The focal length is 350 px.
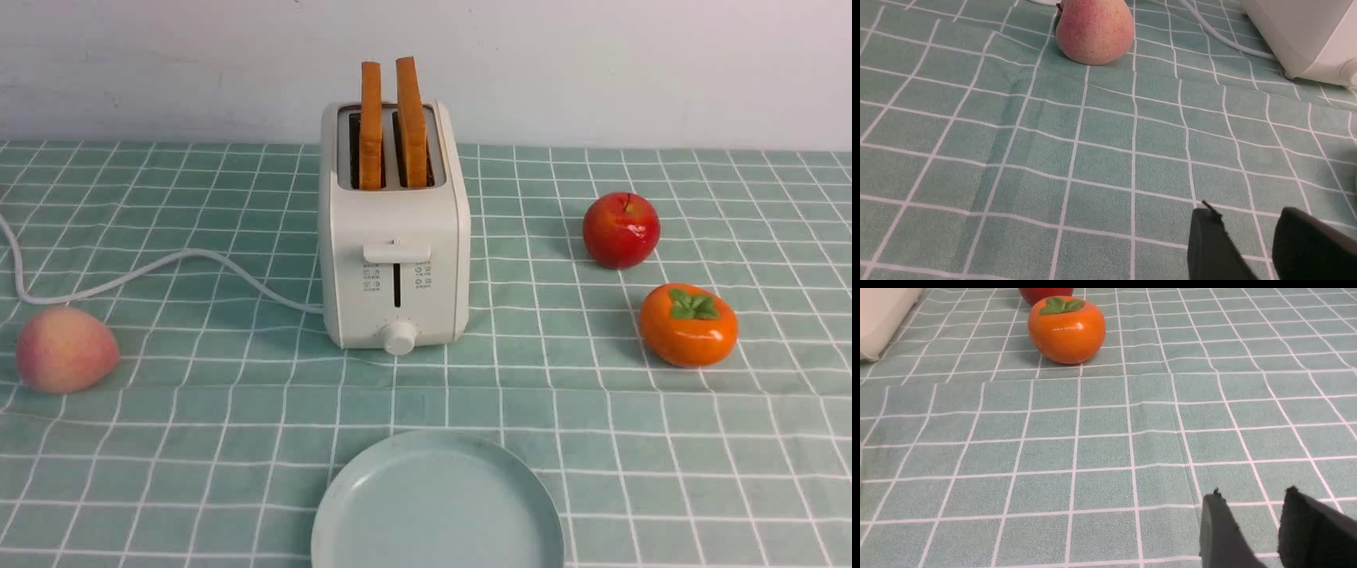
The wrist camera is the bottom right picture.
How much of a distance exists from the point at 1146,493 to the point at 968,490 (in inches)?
5.44

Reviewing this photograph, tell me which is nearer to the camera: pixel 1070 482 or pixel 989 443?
pixel 1070 482

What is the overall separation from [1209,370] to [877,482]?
1.082ft

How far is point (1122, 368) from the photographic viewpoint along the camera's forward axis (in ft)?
1.295

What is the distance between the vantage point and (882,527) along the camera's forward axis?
25.4cm

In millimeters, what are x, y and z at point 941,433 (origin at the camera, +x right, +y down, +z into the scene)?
(-160, 0, 324)

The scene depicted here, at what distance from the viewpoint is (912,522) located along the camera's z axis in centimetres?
25.6

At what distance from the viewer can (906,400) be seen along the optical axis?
0.356 m

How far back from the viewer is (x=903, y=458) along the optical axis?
30.4 cm

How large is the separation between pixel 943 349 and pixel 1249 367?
1.199ft

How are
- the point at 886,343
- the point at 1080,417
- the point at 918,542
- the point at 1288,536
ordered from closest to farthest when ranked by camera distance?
the point at 1288,536
the point at 918,542
the point at 1080,417
the point at 886,343

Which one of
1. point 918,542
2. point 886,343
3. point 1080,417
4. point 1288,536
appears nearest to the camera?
point 1288,536

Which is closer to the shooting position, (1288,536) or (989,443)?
(1288,536)

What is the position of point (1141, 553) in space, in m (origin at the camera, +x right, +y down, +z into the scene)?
(0.017, 0.078, 0.232)

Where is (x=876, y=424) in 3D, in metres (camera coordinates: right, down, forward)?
(-0.229, -0.010, 0.338)

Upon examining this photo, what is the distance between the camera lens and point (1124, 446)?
1.000ft

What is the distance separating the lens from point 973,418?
338mm

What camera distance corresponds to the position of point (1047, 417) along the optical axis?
33.7 cm

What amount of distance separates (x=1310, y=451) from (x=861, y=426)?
0.408 meters

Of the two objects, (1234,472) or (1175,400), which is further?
(1175,400)

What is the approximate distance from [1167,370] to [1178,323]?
0.114 meters

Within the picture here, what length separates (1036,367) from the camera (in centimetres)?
39.9

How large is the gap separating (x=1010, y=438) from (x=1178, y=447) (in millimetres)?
150
